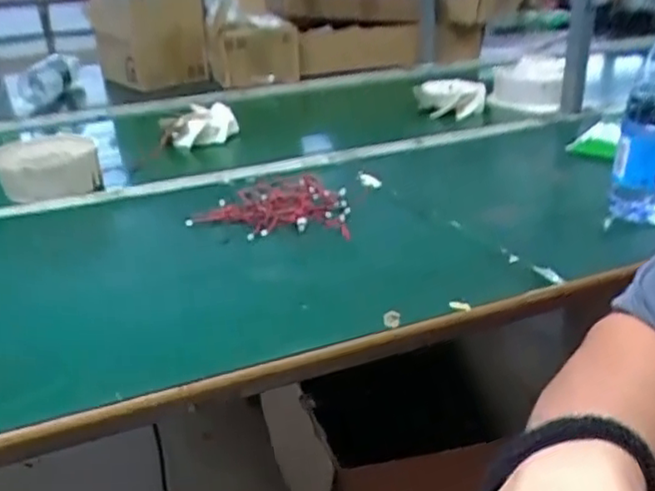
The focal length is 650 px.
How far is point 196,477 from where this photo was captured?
112.9 centimetres

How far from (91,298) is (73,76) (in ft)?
1.812

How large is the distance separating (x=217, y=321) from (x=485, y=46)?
1.165m

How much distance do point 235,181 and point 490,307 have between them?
1.381ft

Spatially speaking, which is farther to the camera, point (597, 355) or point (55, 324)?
point (55, 324)

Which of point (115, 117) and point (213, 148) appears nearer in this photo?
point (213, 148)

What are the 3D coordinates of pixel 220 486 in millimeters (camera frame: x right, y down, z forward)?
(-200, 449, 1169)

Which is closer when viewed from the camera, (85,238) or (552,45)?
(85,238)

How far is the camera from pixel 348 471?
1003 mm

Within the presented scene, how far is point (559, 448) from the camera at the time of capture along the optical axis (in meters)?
0.237

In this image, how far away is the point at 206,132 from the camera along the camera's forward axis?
989mm

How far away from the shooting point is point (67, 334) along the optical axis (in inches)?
35.19

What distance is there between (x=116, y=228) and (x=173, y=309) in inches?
5.82

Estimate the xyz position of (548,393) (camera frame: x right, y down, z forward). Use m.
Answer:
(0.127, 0.085, 0.367)

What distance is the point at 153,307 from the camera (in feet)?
2.883

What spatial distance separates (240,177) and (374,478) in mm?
532

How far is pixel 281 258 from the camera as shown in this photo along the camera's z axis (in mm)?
655

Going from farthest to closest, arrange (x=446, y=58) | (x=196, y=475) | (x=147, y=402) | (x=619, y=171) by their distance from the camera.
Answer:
(x=446, y=58), (x=196, y=475), (x=619, y=171), (x=147, y=402)

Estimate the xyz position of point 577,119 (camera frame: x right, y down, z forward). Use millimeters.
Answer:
(401, -200, 1073)

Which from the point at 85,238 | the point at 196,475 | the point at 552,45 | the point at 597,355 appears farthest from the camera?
the point at 552,45

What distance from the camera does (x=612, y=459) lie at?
0.738ft

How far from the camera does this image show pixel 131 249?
80.9 centimetres

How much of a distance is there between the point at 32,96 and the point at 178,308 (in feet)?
1.891
